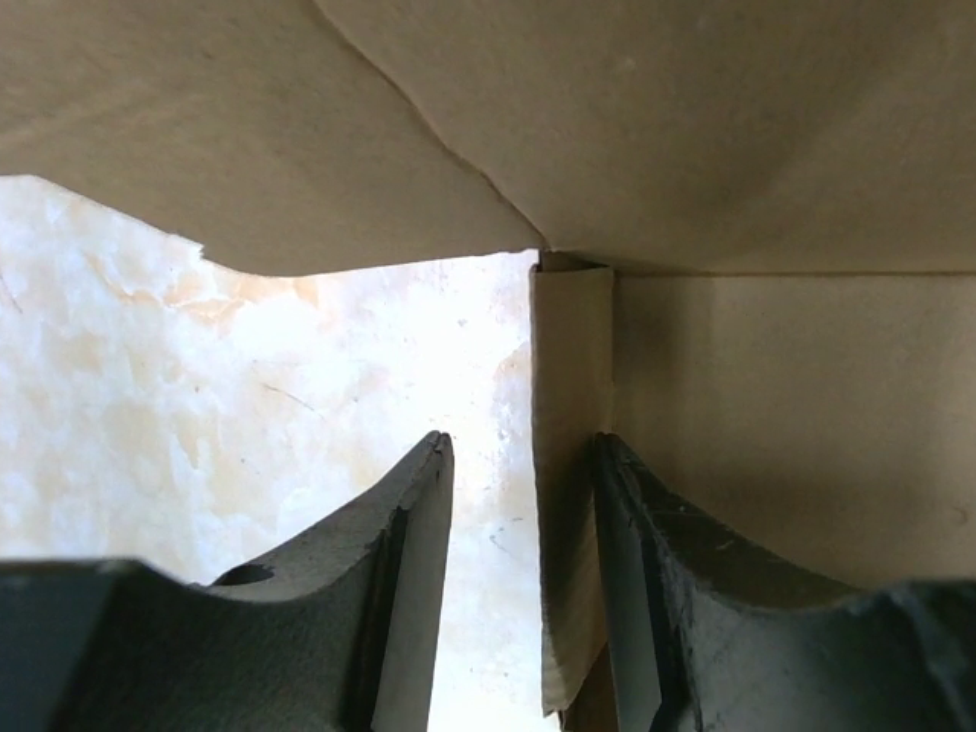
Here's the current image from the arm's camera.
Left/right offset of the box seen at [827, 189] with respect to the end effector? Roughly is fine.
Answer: right 4 cm
